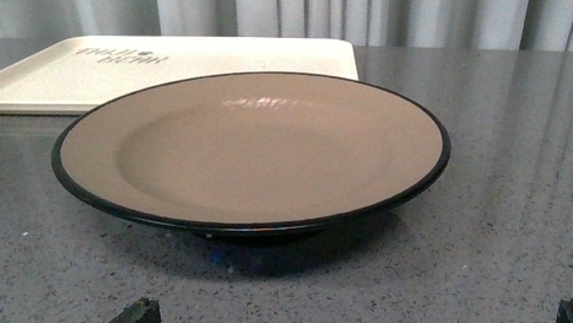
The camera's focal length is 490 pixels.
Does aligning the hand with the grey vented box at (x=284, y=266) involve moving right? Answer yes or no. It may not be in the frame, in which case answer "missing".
missing
Point to the plate. It may not be in the frame, in which case answer "missing".
(x=253, y=150)
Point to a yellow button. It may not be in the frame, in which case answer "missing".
missing
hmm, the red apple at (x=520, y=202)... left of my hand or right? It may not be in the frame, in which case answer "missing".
missing
